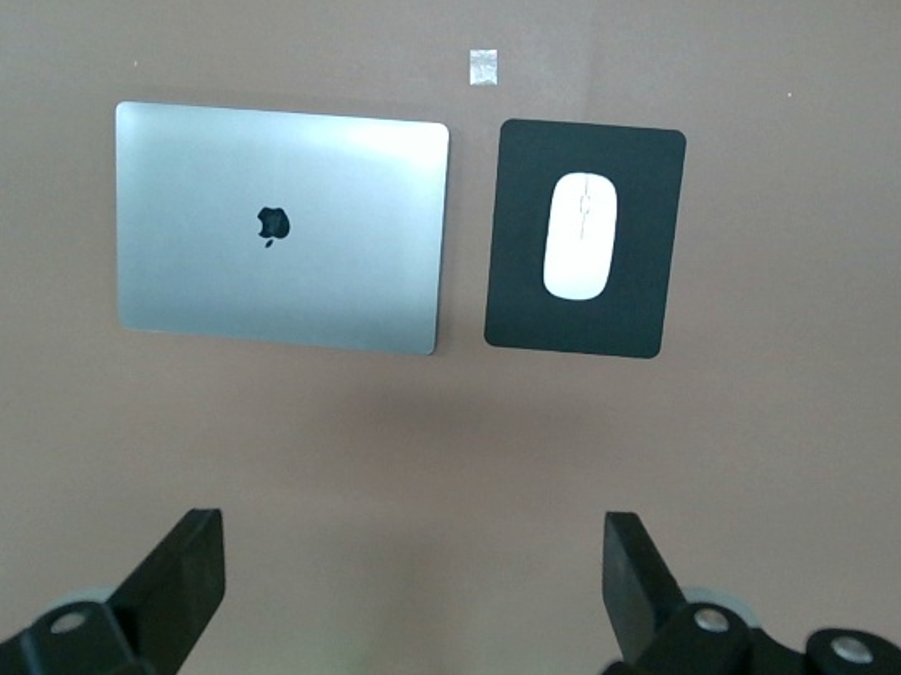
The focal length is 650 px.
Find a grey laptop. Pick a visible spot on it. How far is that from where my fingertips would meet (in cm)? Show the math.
Where the fingertips would meet: pixel (415, 526), depth: about 16.4 cm
Grey laptop: pixel (286, 226), depth: about 58.7 cm
Ahead = object depth - fingertip depth = 58.7 - 16.4 = 42.3 cm
Right of the fingertips: about -14.4 cm
Down from the fingertips: about -11.4 cm
Total distance = sqrt(ahead^2 + right^2 + down^2) = sqrt(42.3^2 + (-14.4)^2 + (-11.4)^2) = 46.1 cm
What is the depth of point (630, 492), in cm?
62.3
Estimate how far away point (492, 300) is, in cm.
59.7
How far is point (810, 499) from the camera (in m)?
0.614
